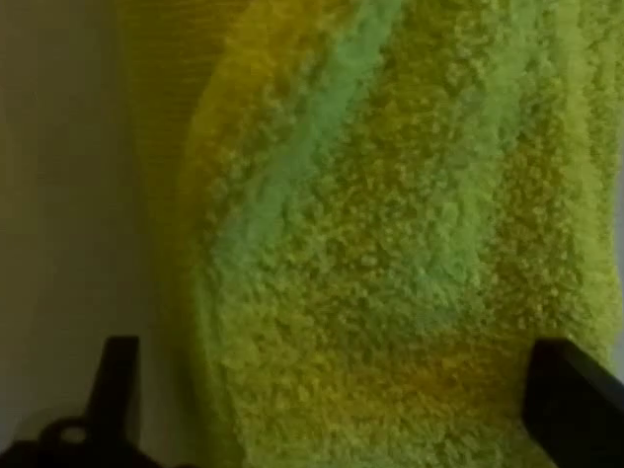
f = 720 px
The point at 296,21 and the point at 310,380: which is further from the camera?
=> the point at 310,380
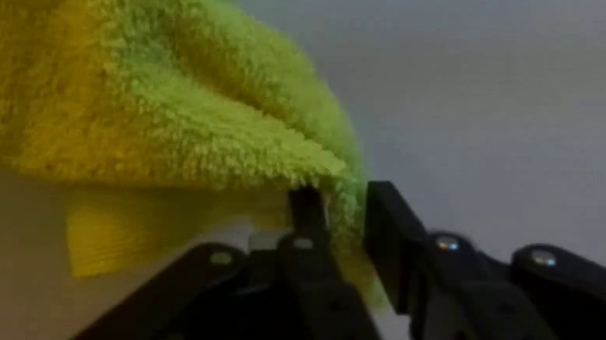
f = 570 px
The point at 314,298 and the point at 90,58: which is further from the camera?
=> the point at 90,58
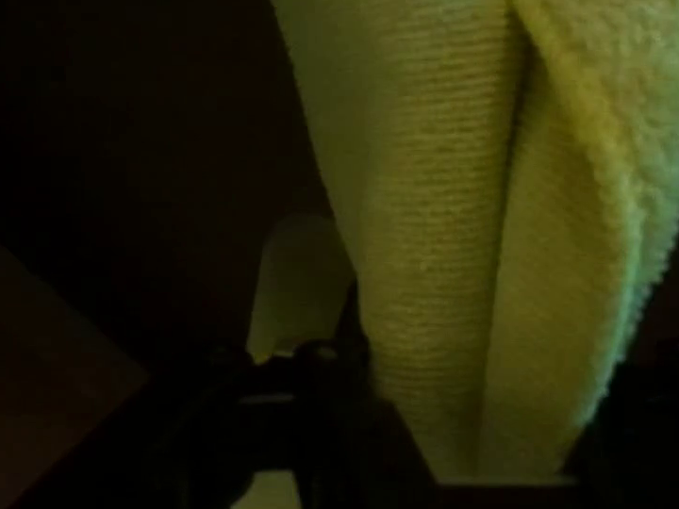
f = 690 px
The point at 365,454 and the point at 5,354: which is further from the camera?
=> the point at 5,354
